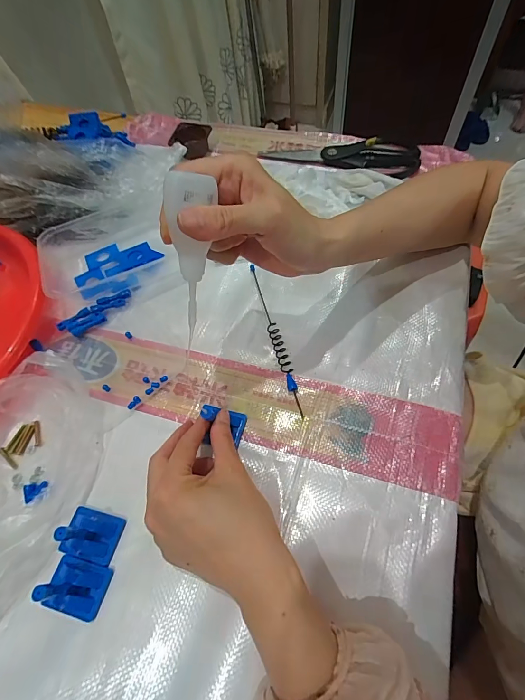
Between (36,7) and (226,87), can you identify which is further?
(226,87)

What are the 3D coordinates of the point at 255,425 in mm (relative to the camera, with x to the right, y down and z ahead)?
(-5, 69, 324)

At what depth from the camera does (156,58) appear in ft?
3.253

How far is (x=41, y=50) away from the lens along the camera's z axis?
2.652 feet

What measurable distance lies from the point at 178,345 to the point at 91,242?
20.9 centimetres

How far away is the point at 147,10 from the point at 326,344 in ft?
3.541

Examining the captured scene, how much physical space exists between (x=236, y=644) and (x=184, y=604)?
1.86 inches

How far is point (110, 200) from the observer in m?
0.437

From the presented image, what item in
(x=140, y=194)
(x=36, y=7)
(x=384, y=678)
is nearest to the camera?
(x=384, y=678)

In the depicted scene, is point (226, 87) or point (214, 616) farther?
point (226, 87)

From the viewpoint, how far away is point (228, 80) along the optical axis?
1.354m

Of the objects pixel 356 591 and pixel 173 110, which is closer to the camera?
pixel 356 591

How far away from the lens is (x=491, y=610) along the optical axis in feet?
1.323

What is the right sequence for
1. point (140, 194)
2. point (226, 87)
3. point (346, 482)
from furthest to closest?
point (226, 87) > point (140, 194) > point (346, 482)

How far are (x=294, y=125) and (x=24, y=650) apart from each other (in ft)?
7.231

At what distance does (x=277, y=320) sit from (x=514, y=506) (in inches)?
11.68

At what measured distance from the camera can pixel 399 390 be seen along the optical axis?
0.324 meters

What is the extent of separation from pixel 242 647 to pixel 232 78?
1724 millimetres

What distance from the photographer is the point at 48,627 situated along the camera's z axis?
0.889ft

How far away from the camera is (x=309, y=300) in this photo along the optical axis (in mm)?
382

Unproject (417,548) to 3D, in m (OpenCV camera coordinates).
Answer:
(0.120, 0.152, 0.263)

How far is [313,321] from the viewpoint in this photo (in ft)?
1.213

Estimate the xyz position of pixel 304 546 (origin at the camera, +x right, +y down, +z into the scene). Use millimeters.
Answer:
(34, 152, 270)
